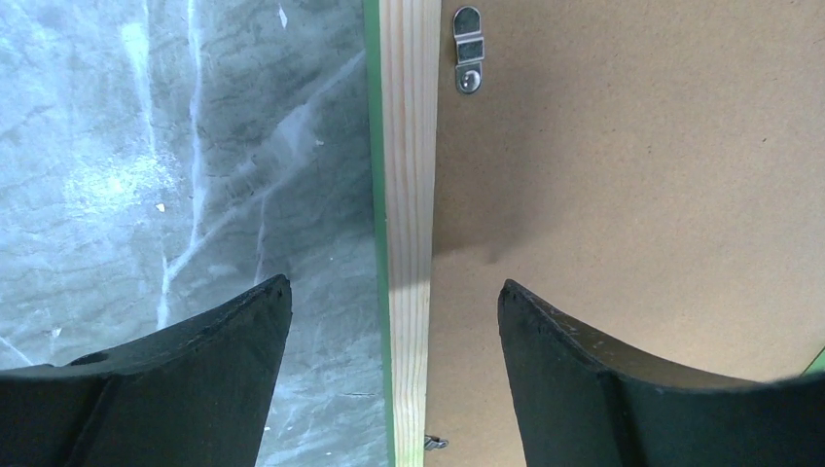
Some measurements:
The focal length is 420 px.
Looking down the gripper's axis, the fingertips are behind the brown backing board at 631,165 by 5.0 cm.
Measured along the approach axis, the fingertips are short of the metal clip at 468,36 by 4.1 cm.
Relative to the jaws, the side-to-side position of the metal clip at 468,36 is 2.2 cm to the right.
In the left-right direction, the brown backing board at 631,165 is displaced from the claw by 9.5 cm to the right.
